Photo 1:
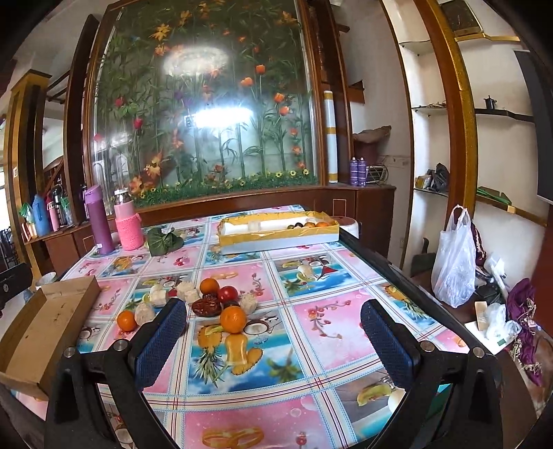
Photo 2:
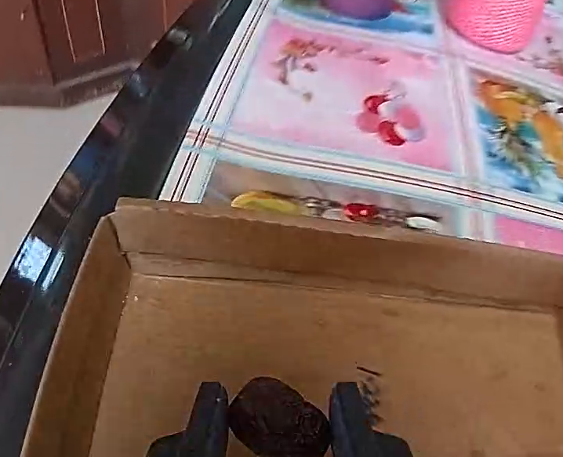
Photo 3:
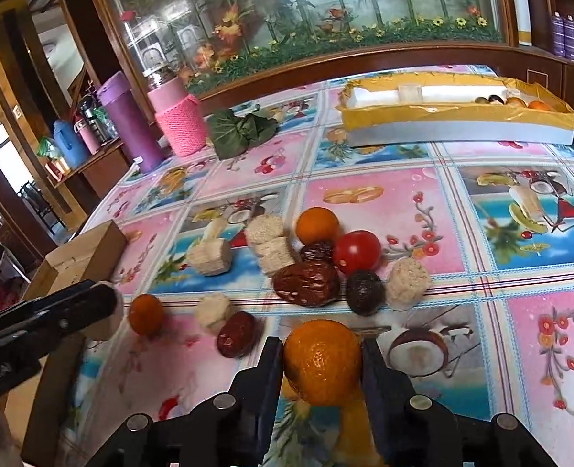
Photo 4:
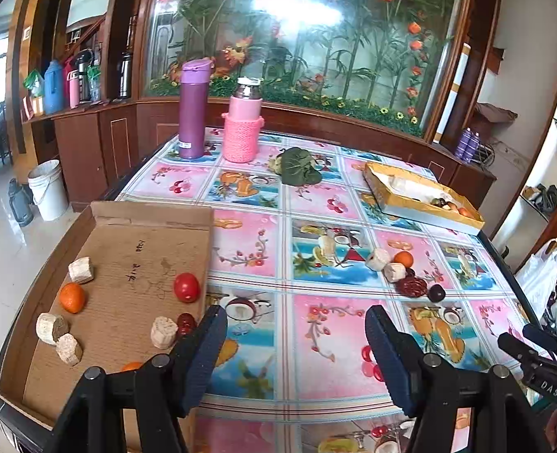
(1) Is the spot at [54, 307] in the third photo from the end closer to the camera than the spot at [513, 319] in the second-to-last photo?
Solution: No.
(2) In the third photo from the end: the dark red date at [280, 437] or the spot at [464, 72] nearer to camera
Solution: The dark red date at [280, 437].
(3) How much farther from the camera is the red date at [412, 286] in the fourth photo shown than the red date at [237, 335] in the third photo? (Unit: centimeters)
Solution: 13.3 cm.
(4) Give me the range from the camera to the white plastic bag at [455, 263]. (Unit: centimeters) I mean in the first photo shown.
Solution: Approximately 69.6 cm.
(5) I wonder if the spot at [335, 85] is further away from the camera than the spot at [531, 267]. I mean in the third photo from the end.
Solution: Yes.
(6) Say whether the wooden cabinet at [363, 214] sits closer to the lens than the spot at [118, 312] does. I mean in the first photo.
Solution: No.
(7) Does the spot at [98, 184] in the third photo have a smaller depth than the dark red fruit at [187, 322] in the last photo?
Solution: No.
